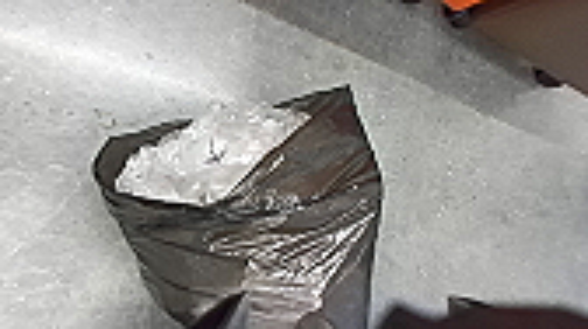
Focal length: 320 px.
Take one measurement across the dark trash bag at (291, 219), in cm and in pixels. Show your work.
Actual size ≈ 25.3 cm
Endpoints: (139, 251), (379, 202)
Apparent size = sqrt((379 - 139)^2 + (251 - 202)^2) = 245 px
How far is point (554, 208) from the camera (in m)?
1.058
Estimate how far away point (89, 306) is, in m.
0.419
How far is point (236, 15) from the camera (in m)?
0.516
